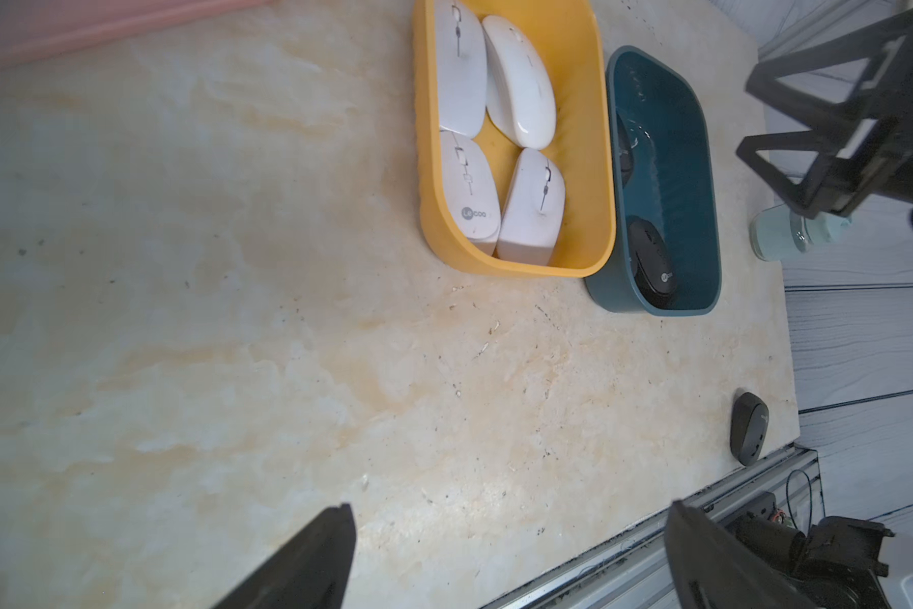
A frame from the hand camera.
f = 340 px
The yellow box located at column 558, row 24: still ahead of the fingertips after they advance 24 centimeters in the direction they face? yes
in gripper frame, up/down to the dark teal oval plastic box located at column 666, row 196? Viewed through the wrist-mounted camera, the dark teal oval plastic box located at column 666, row 196 is displaced vertically from the gripper's boresight by 2.7 centimeters up.
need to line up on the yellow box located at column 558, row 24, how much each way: Lining up the fingers on the yellow box located at column 558, row 24 means moving them 5.2 centimeters right and 17.0 centimeters up.
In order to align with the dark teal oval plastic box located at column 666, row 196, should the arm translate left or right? The dark teal oval plastic box located at column 666, row 196 lies to the gripper's right.
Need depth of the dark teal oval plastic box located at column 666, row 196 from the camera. The dark teal oval plastic box located at column 666, row 196 sits 41.4 centimeters from the camera.
